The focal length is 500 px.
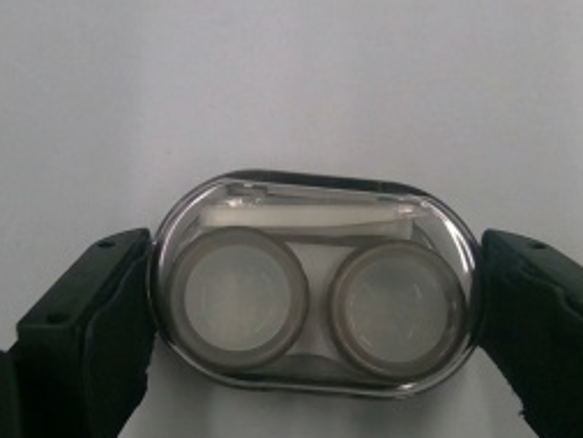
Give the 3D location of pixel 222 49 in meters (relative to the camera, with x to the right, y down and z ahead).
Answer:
(-0.017, -0.041, 0.120)

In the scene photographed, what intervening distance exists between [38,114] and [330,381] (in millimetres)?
89

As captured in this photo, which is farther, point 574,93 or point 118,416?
point 574,93

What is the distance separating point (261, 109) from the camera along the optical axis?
0.387 feet

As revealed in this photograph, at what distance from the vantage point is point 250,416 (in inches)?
4.17

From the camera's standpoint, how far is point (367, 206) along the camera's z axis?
0.275 feet

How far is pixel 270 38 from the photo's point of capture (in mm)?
121

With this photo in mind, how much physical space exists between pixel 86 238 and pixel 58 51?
4.6 cm

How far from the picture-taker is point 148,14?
120 millimetres

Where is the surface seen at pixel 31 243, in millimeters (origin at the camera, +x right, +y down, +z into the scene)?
(-58, 5, 108)

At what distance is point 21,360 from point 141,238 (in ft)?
0.10

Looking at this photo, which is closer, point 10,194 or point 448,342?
point 448,342

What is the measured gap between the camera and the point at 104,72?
11.7 centimetres

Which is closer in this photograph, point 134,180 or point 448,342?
point 448,342

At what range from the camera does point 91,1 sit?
0.12 m

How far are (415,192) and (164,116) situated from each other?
6.2cm

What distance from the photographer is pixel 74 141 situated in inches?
4.46

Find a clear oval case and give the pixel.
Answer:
(314, 291)
